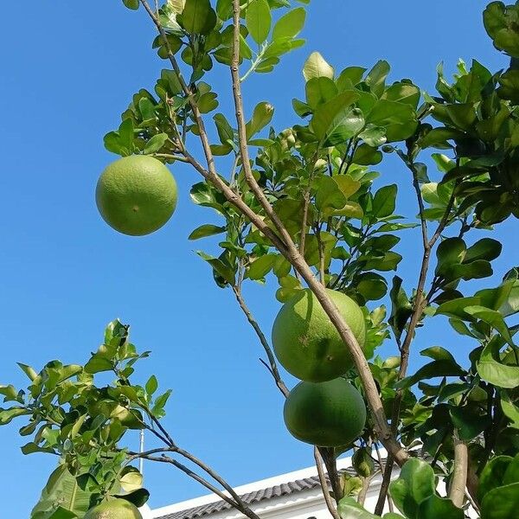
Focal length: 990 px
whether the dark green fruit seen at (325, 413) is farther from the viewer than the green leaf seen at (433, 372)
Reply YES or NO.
YES
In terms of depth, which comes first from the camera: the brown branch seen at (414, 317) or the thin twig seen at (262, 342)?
brown branch
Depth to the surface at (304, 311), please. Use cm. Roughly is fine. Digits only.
149
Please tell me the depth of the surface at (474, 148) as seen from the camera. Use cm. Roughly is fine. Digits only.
171
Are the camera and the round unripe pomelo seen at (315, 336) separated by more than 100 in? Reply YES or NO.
NO
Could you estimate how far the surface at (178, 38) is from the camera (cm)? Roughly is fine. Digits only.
181
